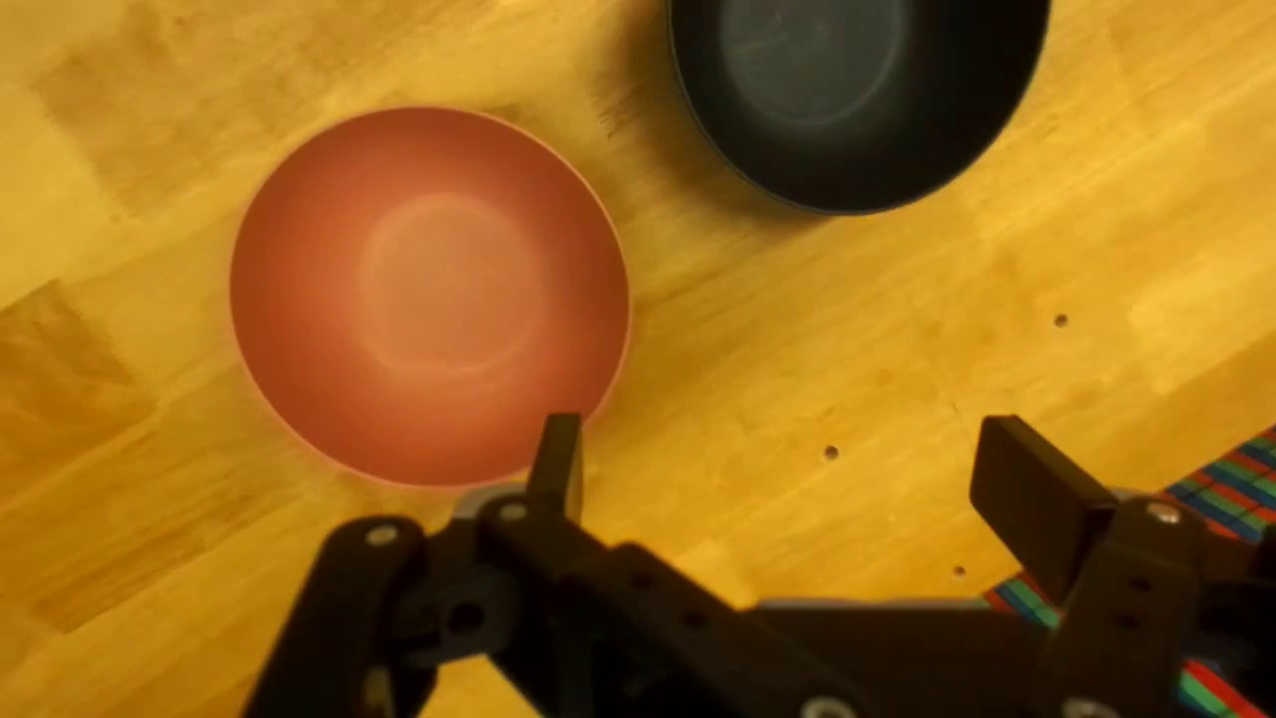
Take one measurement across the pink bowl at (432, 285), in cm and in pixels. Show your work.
Real span ≈ 17.0 cm
Edges: (278, 415), (578, 174)
Span in pixels = √((578 − 278)² + (415 − 174)²) = 385 px
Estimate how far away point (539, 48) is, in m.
0.352
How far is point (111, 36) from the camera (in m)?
0.325
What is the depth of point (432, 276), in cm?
37.4
